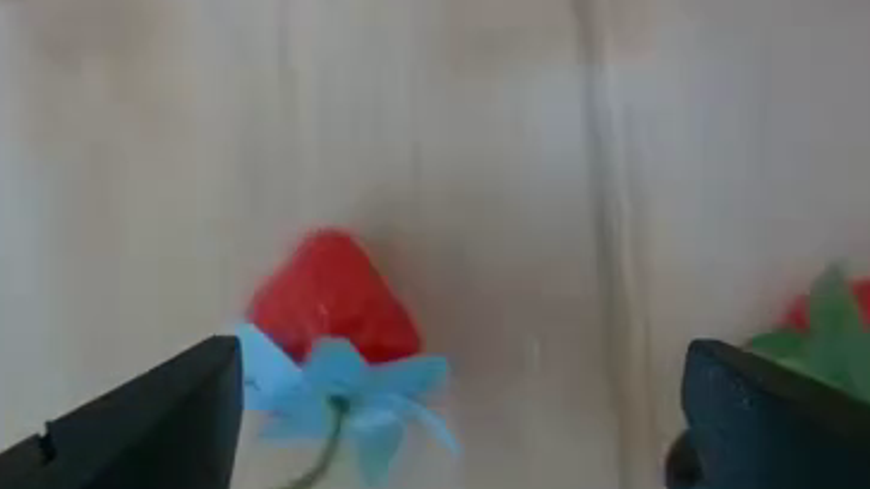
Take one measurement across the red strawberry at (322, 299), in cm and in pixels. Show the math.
Physical size ≈ 2.6 cm
Edges: (286, 264), (383, 360)
Apparent size = √((383 − 286)² + (360 − 264)²) = 136 px
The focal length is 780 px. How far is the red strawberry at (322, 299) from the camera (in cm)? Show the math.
Depth = focal length × physical size / apparent size = 780 × 2.6 / 136 = 14.9 cm
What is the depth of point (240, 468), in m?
0.168
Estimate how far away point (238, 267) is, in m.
0.169
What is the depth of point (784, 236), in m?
0.156
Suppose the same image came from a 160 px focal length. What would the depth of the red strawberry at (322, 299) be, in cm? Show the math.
Depth = focal length × physical size / apparent size = 160 × 2.6 / 136 = 3.1 cm
